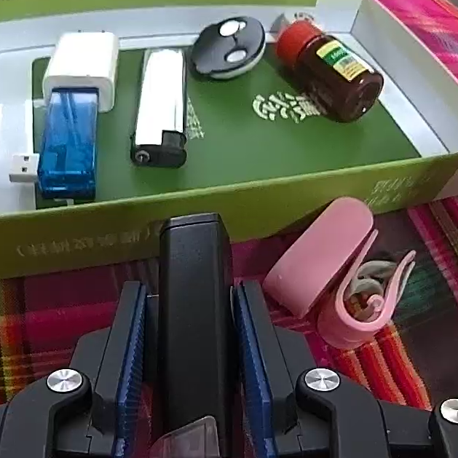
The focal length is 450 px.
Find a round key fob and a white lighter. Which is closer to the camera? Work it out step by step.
Round key fob: pixel (229, 48), depth ~ 22.1 cm
White lighter: pixel (159, 113), depth ~ 19.1 cm
Compare the depths: 19.1 < 22.1
Answer: white lighter
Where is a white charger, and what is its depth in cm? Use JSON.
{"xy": [83, 65], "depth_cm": 19.3}
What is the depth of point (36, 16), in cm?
22.0
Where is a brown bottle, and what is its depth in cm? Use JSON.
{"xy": [334, 73], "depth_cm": 20.2}
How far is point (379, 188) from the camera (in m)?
0.162
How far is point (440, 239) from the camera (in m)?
0.179
